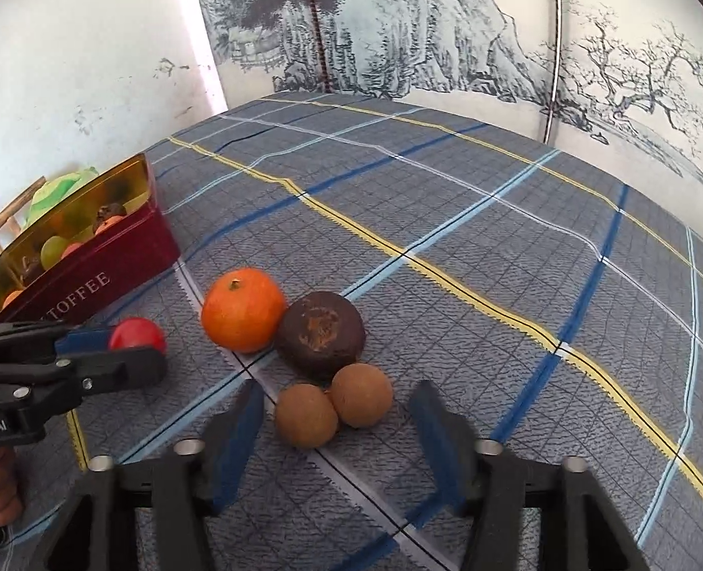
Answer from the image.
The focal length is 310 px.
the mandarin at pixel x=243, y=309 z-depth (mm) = 126
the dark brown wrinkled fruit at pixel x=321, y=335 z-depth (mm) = 124
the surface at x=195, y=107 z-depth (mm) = 897
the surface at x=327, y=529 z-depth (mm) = 87
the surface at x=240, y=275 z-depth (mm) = 136
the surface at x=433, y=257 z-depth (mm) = 180
